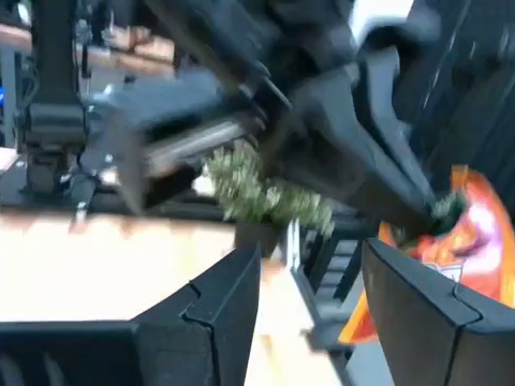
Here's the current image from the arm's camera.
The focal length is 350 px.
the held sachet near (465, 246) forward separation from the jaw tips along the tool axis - 1.4 cm
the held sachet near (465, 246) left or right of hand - Right
